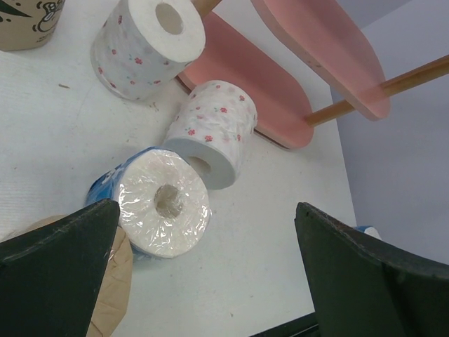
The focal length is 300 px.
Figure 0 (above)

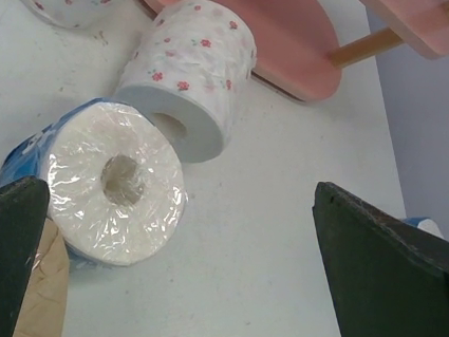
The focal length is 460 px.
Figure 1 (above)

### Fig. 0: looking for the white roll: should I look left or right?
left

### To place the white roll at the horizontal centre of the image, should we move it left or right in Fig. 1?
right

